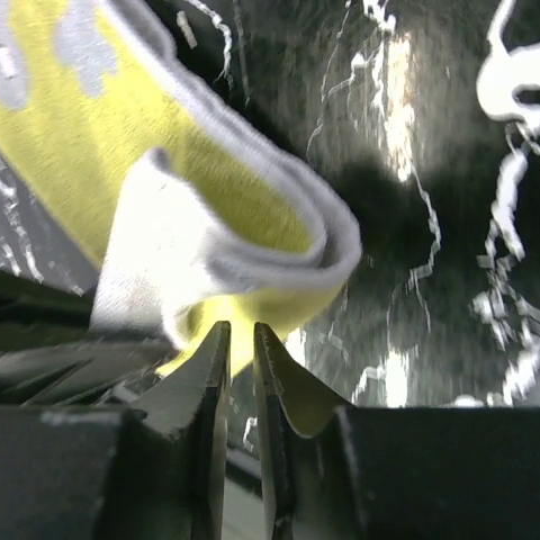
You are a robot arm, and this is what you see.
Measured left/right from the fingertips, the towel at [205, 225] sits 1.1 centimetres to the left.
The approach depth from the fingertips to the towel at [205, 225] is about 1.9 centimetres.
